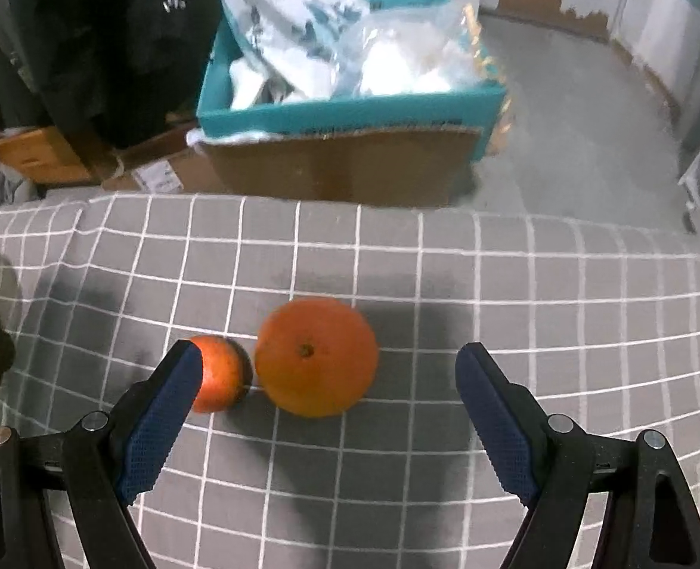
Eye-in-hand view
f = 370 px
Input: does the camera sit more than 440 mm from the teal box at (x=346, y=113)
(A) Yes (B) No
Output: B
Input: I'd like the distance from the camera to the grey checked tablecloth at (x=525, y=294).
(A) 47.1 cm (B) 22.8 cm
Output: B
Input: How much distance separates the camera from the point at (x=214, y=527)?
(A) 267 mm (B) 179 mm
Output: B
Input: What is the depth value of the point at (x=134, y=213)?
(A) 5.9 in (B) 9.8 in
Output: B
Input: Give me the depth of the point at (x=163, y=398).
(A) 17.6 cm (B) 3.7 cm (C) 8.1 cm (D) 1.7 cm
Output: C
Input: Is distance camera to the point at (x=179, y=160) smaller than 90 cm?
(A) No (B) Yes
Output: B
